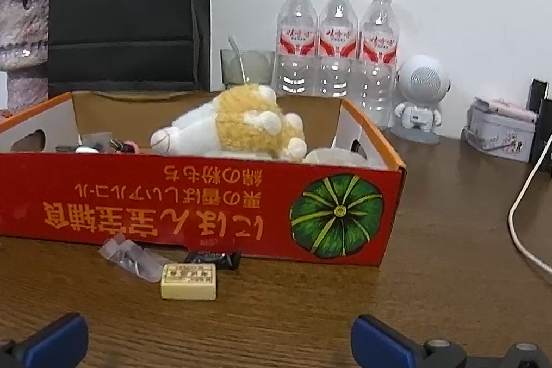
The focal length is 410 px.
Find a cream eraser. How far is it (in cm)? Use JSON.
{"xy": [184, 282], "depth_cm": 22.8}
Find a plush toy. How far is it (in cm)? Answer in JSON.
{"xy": [245, 120], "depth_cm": 31.1}
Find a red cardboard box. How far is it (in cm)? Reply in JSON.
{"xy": [260, 209], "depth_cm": 24.8}
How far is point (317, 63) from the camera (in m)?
0.571
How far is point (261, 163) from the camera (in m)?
0.233
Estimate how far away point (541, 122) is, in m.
0.471
